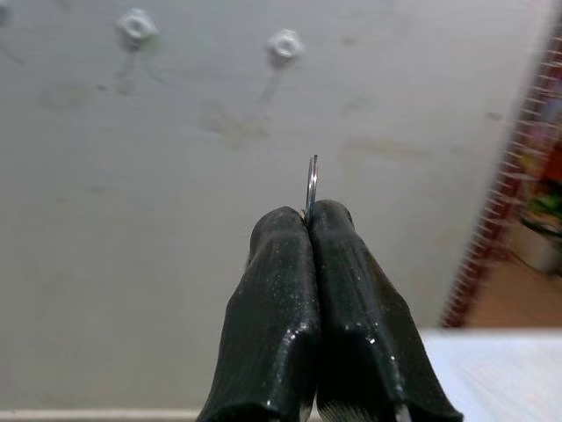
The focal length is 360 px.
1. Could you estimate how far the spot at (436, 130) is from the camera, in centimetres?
Depth: 77.5 centimeters.
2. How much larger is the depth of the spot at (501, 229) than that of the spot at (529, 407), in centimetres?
My estimate is 50.0 centimeters.
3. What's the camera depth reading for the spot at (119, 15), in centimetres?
It's about 57.6 centimeters away.
